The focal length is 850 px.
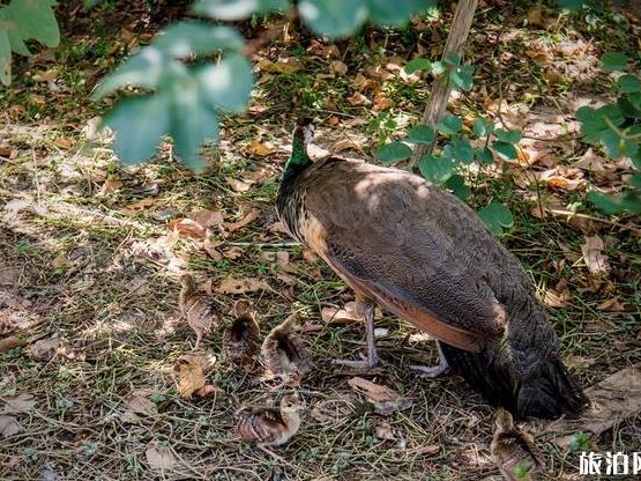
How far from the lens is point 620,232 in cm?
444

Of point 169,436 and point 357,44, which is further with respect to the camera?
point 357,44

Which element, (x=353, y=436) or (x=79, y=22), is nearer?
(x=353, y=436)

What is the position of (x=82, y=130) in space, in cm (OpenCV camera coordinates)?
(-147, -68, 525)

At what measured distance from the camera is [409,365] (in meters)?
3.72

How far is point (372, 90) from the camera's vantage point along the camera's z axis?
558cm

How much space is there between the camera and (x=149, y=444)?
333 cm

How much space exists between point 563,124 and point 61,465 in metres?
3.51

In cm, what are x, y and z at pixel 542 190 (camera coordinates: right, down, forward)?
(121, -27, 466)

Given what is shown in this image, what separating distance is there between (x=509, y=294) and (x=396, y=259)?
17.9 inches

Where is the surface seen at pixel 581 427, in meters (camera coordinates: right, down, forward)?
(1.02, 0.73, 3.33)

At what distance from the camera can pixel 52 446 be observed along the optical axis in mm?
3305

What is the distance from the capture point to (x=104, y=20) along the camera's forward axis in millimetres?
6117

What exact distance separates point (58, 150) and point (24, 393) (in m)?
1.99

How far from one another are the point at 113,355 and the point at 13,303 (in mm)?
642

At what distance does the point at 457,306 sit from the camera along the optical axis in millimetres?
3239

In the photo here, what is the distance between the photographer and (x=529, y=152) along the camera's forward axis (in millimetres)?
4914

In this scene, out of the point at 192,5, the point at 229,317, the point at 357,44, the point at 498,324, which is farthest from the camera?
the point at 357,44

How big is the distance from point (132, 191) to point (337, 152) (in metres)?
1.21

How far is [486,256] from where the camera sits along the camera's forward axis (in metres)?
3.36

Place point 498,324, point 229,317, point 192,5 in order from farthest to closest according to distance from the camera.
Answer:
point 229,317 → point 498,324 → point 192,5

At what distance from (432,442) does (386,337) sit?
68cm

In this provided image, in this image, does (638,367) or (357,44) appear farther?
(357,44)
